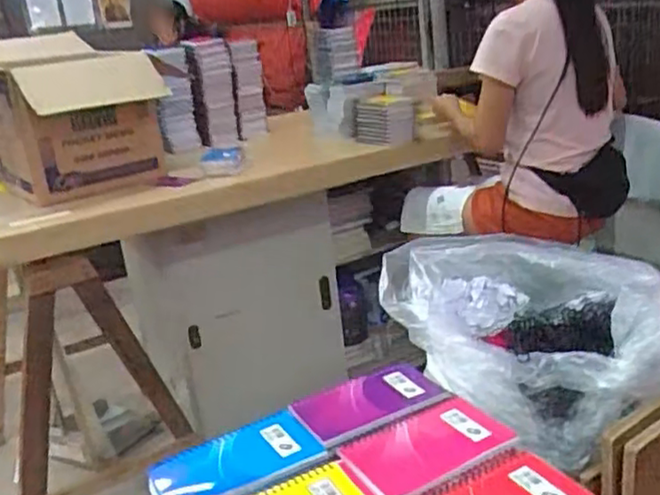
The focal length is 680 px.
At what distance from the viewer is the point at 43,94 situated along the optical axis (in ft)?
4.29

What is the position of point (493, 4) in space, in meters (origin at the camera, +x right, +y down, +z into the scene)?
(0.569, -0.843, 2.353)

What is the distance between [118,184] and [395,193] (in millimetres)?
773

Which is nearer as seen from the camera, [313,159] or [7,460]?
[313,159]

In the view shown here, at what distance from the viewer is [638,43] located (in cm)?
180.8

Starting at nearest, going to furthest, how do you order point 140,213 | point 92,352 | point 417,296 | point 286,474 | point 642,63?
1. point 286,474
2. point 417,296
3. point 140,213
4. point 642,63
5. point 92,352

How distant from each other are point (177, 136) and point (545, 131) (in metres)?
0.97

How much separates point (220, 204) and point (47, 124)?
40.5cm

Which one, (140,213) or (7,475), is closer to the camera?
(140,213)

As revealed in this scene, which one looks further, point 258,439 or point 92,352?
point 92,352

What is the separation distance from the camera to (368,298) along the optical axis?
2055 mm

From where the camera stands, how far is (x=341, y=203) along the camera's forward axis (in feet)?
6.47

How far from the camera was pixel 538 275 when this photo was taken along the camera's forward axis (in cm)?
71.6

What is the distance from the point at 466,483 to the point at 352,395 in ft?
0.54

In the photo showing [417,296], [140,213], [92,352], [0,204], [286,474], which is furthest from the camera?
[92,352]

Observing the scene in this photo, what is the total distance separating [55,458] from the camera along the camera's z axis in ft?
6.50

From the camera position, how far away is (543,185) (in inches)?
59.18

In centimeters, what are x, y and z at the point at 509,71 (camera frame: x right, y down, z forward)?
(39.7, -38.9, 149.5)

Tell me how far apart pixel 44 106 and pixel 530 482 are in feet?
3.76

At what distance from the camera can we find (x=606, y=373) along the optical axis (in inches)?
23.14

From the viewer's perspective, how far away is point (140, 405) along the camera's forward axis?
2.12 m

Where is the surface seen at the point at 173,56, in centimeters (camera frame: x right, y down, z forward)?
(-39.3, -48.3, 176.2)

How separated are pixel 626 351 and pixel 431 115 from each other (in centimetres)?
134.3
